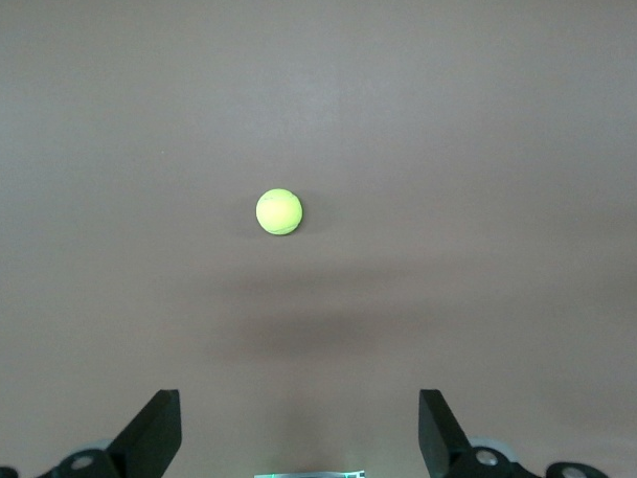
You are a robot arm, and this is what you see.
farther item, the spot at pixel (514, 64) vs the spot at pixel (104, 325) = spot at pixel (104, 325)
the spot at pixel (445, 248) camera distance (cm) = 62.0
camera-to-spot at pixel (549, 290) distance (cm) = 62.7
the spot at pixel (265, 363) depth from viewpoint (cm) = 66.2
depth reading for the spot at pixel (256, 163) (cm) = 60.5
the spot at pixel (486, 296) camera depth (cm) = 63.2
